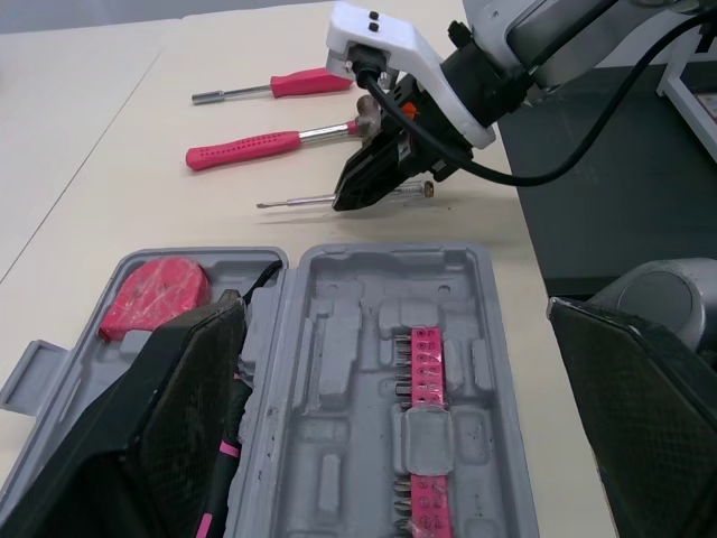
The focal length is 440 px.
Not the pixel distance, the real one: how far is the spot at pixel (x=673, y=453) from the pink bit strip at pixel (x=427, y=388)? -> 16.5 cm
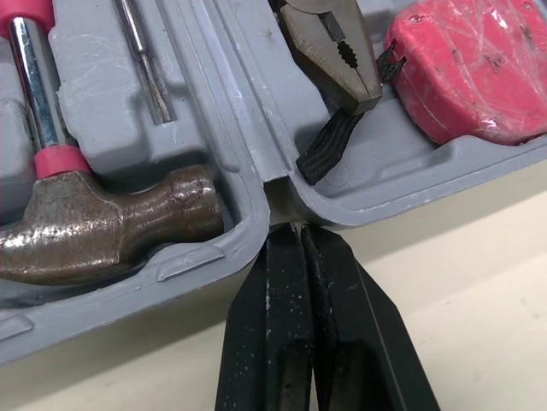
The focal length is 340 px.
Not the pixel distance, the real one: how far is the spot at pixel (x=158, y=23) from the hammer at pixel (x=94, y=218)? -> 6.1 cm
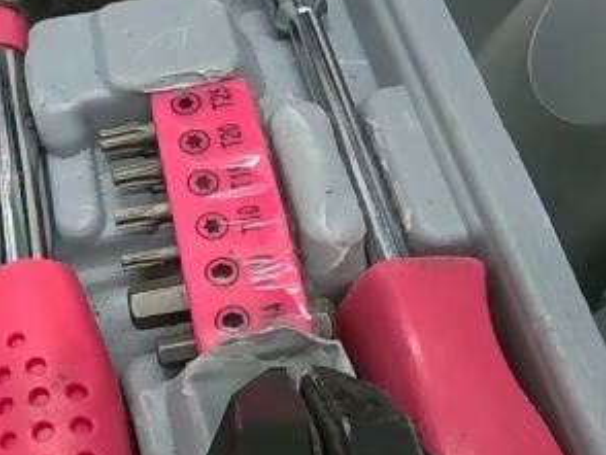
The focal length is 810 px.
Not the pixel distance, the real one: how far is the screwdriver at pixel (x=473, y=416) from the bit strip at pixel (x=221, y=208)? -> 4.5 cm
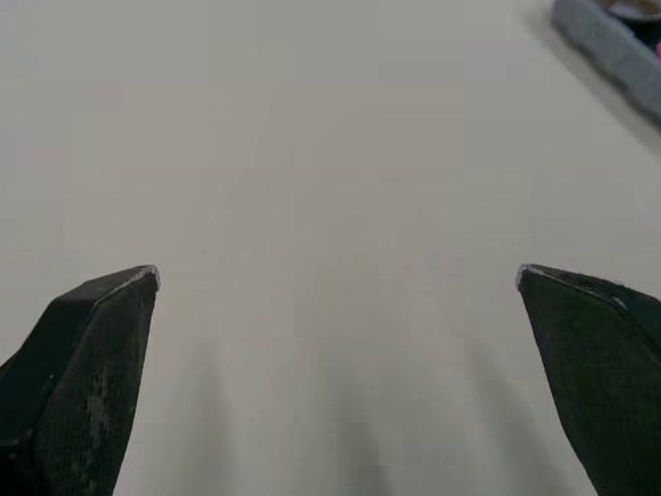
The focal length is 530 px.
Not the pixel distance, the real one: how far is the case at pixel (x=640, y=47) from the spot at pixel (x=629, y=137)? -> 4.1 cm
